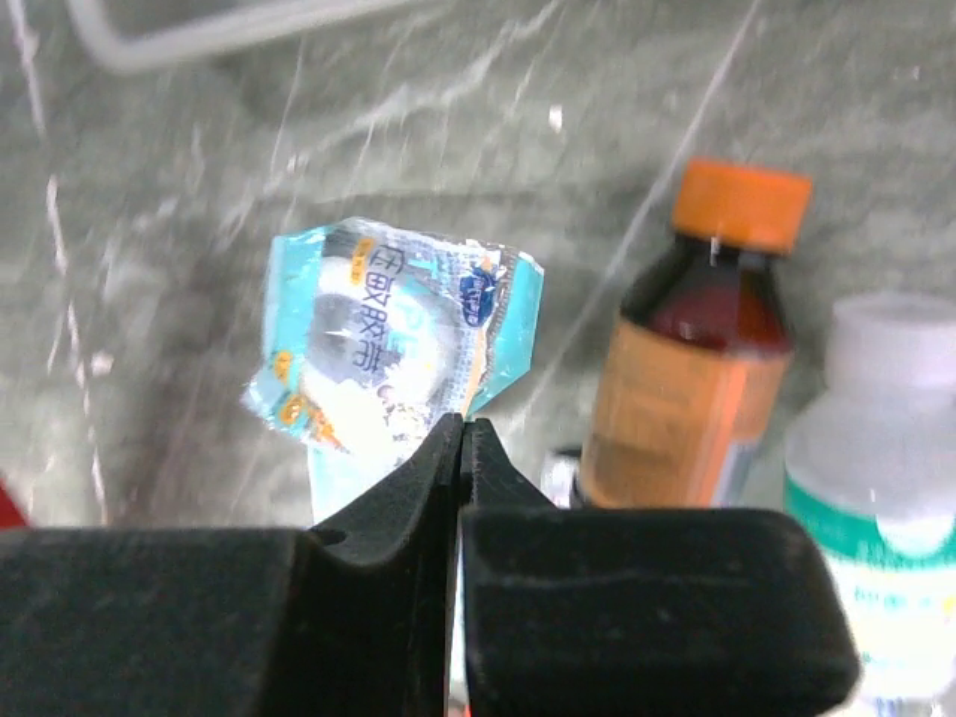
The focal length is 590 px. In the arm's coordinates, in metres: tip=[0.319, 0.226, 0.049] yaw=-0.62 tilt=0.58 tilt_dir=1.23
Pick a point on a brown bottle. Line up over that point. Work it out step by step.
Brown bottle: pixel (698, 357)
Where the gripper would land: (486, 400)
Offset right in the picture ≈ 0.052 m
Offset up in the picture ≈ 0.021 m
Picture right, in the arm's axes = (cos(yaw), sin(yaw)) = (cos(-0.62), sin(-0.62)) = (0.814, -0.581)
Picture up, in the arm's axes = (-sin(yaw), cos(yaw)) = (0.581, 0.814)
Move = offset right × picture right + offset up × picture up = 0.052 × (0.814, -0.581) + 0.021 × (0.581, 0.814) = (0.055, -0.013) m
Goal = tip + move = (0.319, 0.226) + (0.055, -0.013) = (0.374, 0.213) m
Length of the move = √(0.055² + (-0.013)²) = 0.057 m
Lined up before the move (within 0.02 m)? 0.057 ≥ 0.02, so no
